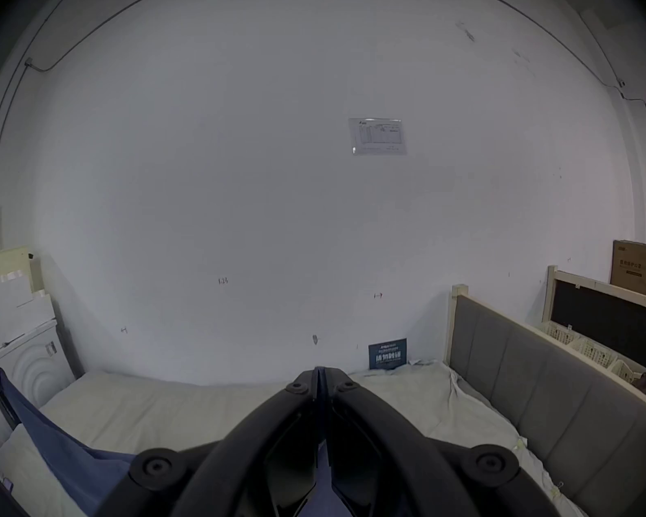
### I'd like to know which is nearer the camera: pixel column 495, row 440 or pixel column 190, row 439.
Pixel column 495, row 440.

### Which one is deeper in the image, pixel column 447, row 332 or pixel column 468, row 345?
Pixel column 447, row 332.

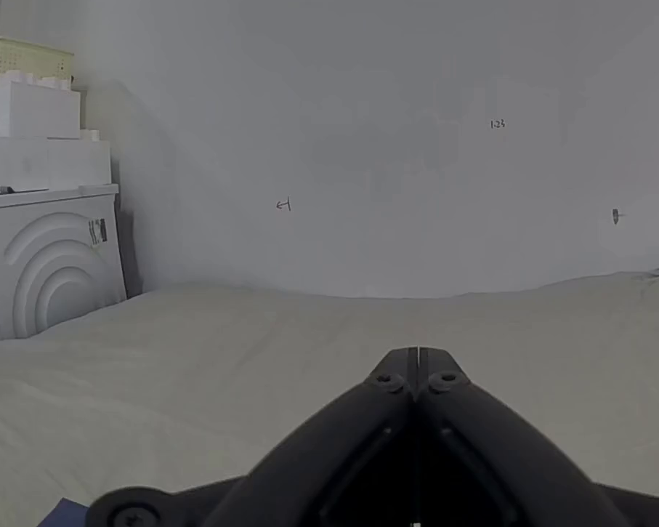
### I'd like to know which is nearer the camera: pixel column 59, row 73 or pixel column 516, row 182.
Pixel column 516, row 182.

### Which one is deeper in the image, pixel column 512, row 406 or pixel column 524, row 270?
Pixel column 524, row 270.

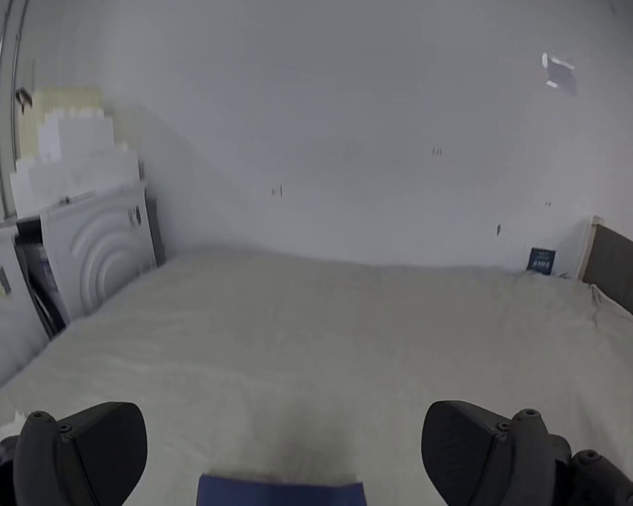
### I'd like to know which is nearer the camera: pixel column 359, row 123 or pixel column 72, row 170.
Pixel column 72, row 170.

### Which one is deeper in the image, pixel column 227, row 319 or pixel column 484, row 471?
Pixel column 227, row 319.

